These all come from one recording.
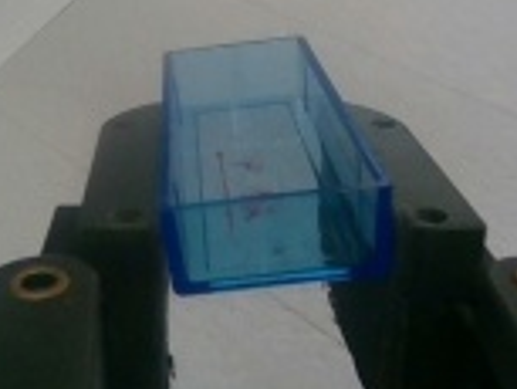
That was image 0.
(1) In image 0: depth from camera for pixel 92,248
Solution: Approximately 8 cm
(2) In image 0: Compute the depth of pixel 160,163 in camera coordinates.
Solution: Approximately 9 cm
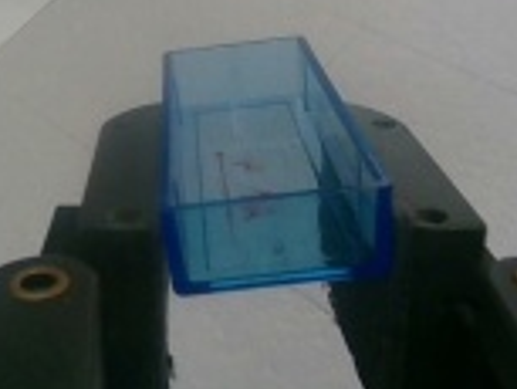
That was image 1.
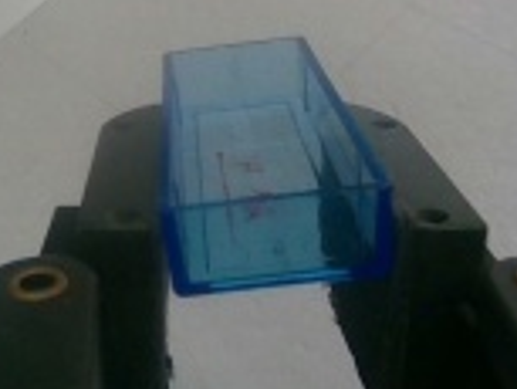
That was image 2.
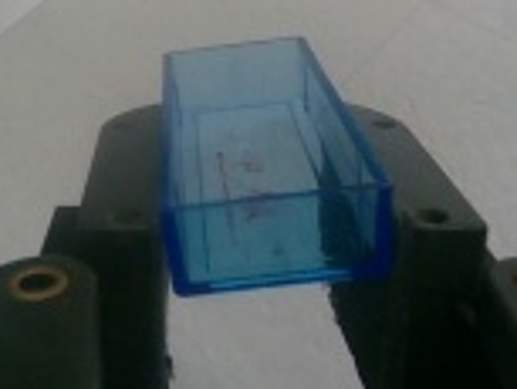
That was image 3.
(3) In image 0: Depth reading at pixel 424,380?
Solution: Approximately 8 cm
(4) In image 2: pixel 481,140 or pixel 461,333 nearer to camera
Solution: Pixel 461,333
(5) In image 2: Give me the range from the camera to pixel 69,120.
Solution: Approximately 23 cm
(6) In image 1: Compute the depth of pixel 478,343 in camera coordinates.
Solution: Approximately 8 cm
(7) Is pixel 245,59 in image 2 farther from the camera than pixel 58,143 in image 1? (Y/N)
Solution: N
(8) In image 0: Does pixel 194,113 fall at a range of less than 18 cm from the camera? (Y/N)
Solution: Y
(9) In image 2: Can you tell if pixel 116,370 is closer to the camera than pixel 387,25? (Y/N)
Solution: Y
